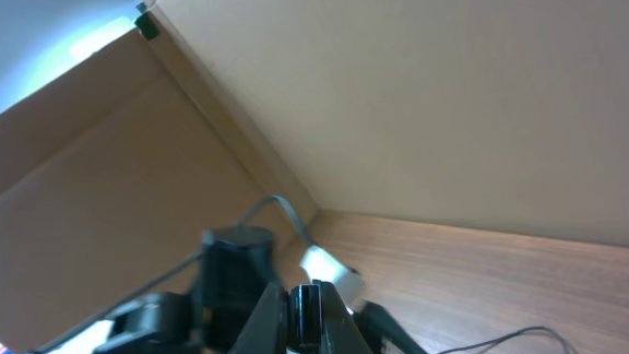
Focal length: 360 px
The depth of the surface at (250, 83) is 90.2 centimeters.
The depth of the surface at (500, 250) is 62.7 centimeters.
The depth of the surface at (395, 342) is 30.6 centimeters.
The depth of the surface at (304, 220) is 113.8 centimeters.
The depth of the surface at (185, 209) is 95.4 centimeters.
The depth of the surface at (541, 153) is 50.7 centimeters.
